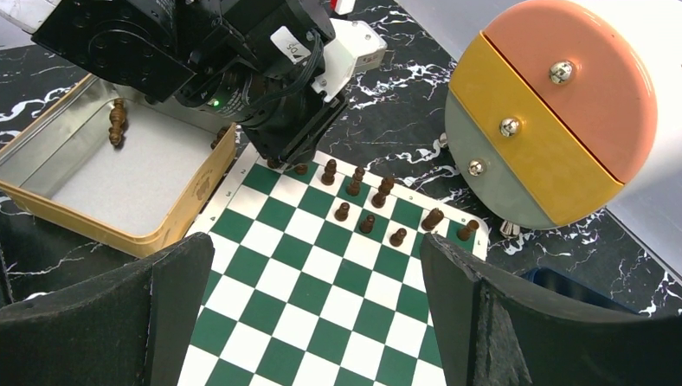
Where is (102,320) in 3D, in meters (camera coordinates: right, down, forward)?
(-0.050, 0.027, 0.076)

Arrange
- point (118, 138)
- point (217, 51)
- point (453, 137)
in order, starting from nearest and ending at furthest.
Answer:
1. point (217, 51)
2. point (118, 138)
3. point (453, 137)

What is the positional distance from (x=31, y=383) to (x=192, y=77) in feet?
0.71

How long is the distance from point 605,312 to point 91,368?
0.10m

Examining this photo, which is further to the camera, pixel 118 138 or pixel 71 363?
pixel 118 138

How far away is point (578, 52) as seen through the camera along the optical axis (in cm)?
34.0

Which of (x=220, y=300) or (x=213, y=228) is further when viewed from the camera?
(x=213, y=228)

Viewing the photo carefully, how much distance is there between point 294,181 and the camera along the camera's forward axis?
0.47m

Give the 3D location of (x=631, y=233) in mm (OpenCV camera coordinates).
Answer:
(423, 59, 548)

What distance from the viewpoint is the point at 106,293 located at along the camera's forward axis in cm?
8.1

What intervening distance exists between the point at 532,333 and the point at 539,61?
37.7 centimetres

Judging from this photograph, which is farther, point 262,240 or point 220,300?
point 262,240

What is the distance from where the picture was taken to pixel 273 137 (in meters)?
0.36

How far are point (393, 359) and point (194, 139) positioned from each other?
0.35 meters

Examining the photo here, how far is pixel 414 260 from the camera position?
17.65 inches

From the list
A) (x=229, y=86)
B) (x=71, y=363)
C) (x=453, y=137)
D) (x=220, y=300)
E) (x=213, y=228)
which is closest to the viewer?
(x=71, y=363)

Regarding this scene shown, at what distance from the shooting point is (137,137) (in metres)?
0.46

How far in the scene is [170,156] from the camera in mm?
455

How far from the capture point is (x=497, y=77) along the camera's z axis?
1.363 feet

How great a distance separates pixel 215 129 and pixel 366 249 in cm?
24.5

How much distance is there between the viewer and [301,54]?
0.26 meters

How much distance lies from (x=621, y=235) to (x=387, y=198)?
0.35 metres

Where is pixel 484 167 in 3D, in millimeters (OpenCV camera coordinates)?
(176, -31, 466)
